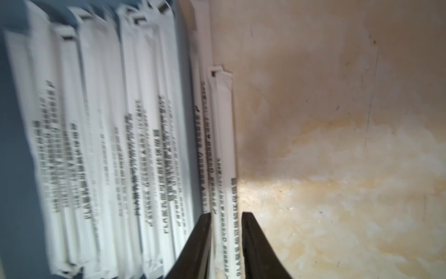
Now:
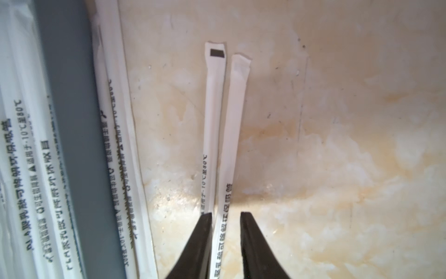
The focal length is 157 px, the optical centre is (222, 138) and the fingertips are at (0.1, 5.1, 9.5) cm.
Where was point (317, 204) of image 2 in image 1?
[386, 194]
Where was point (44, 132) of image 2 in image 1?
[156, 123]
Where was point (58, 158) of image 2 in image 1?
[163, 143]
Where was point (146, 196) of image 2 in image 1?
[226, 177]
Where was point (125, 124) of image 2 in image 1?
[212, 117]
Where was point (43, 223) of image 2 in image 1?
[148, 195]
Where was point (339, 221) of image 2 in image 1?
[411, 213]
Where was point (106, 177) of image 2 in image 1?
[196, 160]
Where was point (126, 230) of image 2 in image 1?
[208, 205]
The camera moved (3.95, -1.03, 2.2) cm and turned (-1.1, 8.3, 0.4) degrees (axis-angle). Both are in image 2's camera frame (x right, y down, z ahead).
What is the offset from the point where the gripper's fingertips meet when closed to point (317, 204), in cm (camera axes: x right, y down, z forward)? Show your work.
In image 1: (386, 194)
Lens distortion: small
Corrected for the turn = (386, 194) rotated by (1.1, -8.3, -0.4) degrees = (344, 183)
Shift in x = 344 − 317 = 27 px
Pixels from centre = 344 − 222 = 122 px
Depth = (focal length × move right − pixels from centre × move ahead) ÷ shift = (157 × 3.95 − 122 × 2.2) ÷ 27 = (620.15 − 268.4) ÷ 27 = 351.75 ÷ 27 = 13.0 cm
Right of the camera ≈ 7.9 cm
Down from the camera ≈ 5.2 cm
Offset = (right, down, depth) − fingertips = (7.9, 5.2, 13.0) − (0.1, 5.1, 9.5) = (7.8, 0.1, 3.5) cm
Would the fingertips close on that exact spot? no
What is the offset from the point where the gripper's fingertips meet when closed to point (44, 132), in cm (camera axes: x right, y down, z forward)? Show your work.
In image 1: (156, 123)
Lens distortion: small
Corrected for the turn = (156, 123) rotated by (1.1, -8.3, -0.4) degrees = (127, 119)
Shift in x = 127 − 44 = 83 px
Pixels from centre = 127 − 222 = -95 px
Depth = (focal length × move right − pixels from centre × move ahead) ÷ shift = (157 × 3.95 − (-95) × 2.2) ÷ 83 = (620.15 − (-209)) ÷ 83 = 829.15 ÷ 83 = 10.0 cm
Right of the camera = (x − centre x) × depth ÷ focal length = (44 − 222) × 10.0 ÷ 157 = -11.3 cm
Down from the camera = (y − centre y) × depth ÷ focal length = (132 − 138) × 10.0 ÷ 157 = -0.4 cm
Offset = (right, down, depth) − fingertips = (-11.3, -0.4, 10.0) − (0.1, 5.1, 9.5) = (-11.4, -5.5, 0.5) cm
Would the fingertips close on that exact spot? no
